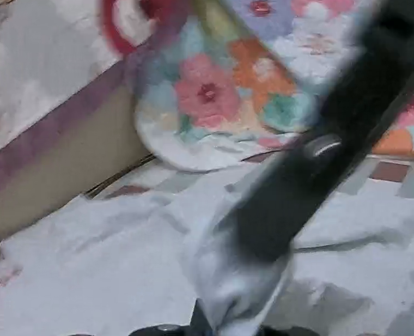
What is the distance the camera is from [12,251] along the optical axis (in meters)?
0.533

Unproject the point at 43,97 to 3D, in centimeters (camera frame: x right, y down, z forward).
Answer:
(-25.8, -11.6, 59.9)

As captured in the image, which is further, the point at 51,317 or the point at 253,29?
the point at 253,29

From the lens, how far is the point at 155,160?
2.565ft

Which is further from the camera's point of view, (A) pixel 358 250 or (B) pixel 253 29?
(B) pixel 253 29

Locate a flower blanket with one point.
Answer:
(259, 30)

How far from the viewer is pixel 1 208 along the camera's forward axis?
0.567 meters

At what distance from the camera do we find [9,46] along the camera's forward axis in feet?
1.790

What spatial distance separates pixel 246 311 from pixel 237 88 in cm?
73.9

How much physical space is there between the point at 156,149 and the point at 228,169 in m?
0.142

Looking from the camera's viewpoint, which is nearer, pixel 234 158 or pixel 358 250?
pixel 358 250

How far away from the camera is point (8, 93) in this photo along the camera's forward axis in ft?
1.827

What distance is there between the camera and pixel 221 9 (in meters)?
0.794

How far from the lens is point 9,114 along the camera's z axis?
56.2cm

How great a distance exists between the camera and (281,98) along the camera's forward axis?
772mm

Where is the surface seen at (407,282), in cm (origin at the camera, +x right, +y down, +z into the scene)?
(17.5, 9.6, 31.3)

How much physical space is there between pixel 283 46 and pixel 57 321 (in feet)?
2.109

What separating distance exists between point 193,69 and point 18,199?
423mm
